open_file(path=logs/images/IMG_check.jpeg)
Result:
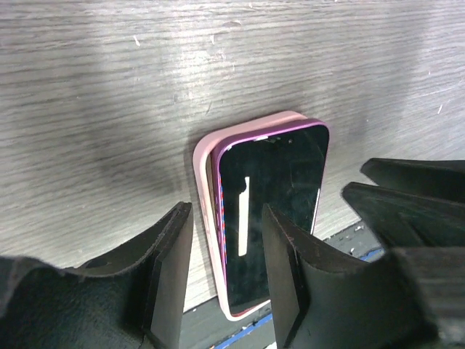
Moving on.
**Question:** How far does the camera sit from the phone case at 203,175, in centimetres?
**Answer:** 14.4 cm.

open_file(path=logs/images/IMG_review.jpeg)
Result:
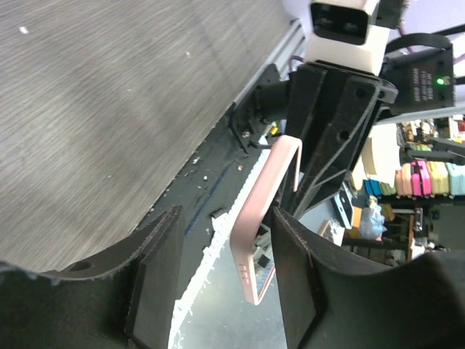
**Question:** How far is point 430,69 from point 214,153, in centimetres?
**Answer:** 26.1 cm.

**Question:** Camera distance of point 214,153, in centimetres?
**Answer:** 40.3 cm.

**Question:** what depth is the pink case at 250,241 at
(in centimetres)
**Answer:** 13.3 cm.

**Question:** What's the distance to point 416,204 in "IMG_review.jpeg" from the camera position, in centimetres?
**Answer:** 378.1 cm.

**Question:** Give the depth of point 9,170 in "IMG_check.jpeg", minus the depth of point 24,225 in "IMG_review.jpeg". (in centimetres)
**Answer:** -10.6 cm.

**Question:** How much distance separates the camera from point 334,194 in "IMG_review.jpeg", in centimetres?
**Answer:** 25.0 cm.

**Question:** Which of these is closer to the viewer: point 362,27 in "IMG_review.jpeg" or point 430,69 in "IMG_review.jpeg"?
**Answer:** Point 362,27 in "IMG_review.jpeg".

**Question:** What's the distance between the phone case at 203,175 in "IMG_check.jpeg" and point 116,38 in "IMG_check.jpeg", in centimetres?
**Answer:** 7.0 cm.

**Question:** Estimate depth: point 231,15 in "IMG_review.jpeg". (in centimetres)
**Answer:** 44.8 cm.

